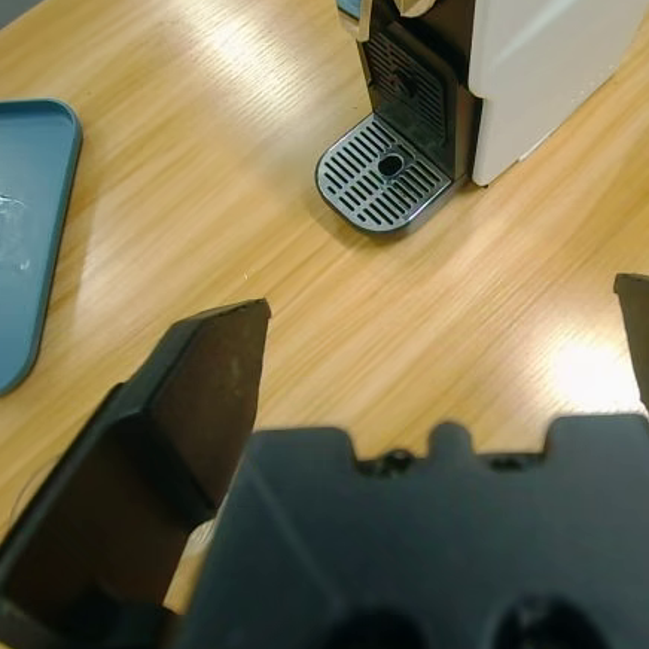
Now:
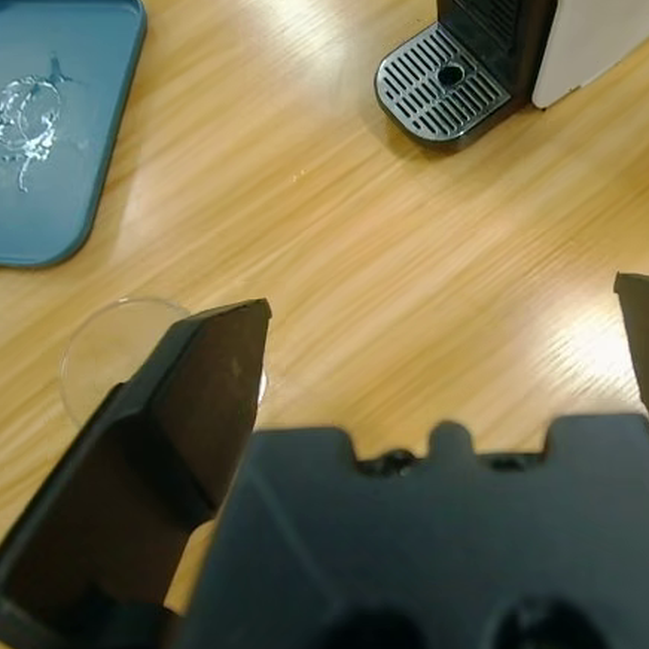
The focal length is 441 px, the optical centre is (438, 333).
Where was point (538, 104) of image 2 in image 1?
[479, 182]
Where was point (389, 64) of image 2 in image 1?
[329, 159]
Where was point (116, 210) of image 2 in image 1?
[63, 330]
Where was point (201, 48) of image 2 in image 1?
[140, 154]
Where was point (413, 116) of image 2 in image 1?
[357, 209]
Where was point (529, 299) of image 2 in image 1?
[491, 378]
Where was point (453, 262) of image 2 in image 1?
[412, 348]
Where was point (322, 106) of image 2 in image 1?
[267, 202]
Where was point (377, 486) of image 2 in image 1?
on the gripper
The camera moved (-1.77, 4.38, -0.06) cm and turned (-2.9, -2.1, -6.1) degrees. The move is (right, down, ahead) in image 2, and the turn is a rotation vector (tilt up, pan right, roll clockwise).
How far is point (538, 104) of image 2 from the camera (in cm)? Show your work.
In image 1: (479, 182)
Lens distortion: small
With the camera's turn undone = (479, 182) rotated by (2.9, 2.1, 6.1) degrees = (514, 162)
Shift in y = 162 - 104 = 58 px
Pixels from centre = 162 - 333 = -171 px
Depth = (focal length * move down - pixels from centre * move ahead) / shift = (441 * 4.38 - (-171) * (-0.06)) / 58 = (1931.58 - 10.26) / 58 = 1921.32 / 58 = 33.1 cm
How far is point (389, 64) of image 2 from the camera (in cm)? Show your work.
In image 1: (329, 159)
Lens distortion: small
With the camera's turn undone = (329, 159) rotated by (2.9, 2.1, 6.1) degrees = (364, 124)
Shift in y = 124 - 64 = 60 px
Pixels from centre = 124 - 333 = -209 px
Depth = (focal length * move down - pixels from centre * move ahead) / shift = (441 * 4.38 - (-209) * (-0.06)) / 60 = (1931.58 - 12.54) / 60 = 1919.04 / 60 = 32.0 cm
